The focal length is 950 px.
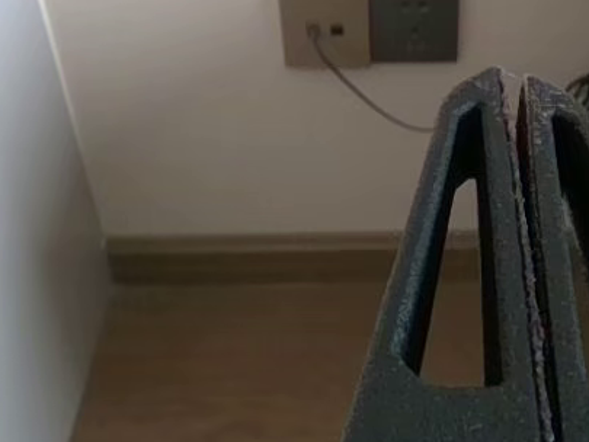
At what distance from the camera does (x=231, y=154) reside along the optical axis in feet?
3.410

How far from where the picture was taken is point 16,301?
2.907 ft

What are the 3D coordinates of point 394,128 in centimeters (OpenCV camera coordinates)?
(10.7, -9.7, 99.4)

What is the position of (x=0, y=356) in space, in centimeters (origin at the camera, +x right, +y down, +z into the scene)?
(-24.4, 11.3, 86.2)

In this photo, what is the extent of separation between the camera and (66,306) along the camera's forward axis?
1.012 metres

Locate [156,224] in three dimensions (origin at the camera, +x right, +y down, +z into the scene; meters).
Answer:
(-0.153, 0.002, 1.120)

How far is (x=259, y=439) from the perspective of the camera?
1012 mm

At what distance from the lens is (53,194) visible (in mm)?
967

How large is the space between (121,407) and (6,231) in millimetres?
277

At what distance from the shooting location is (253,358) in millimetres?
1083

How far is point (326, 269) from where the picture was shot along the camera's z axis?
1131 mm

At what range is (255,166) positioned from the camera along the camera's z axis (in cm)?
104.7

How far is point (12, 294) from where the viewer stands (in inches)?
34.58
